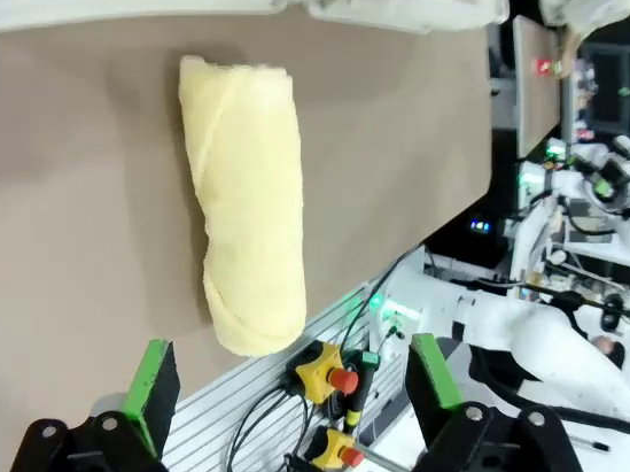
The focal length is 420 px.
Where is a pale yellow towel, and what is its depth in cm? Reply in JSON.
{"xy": [239, 116], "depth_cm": 25.7}
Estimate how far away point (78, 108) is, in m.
0.236
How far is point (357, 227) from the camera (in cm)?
48.0
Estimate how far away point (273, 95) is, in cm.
26.4
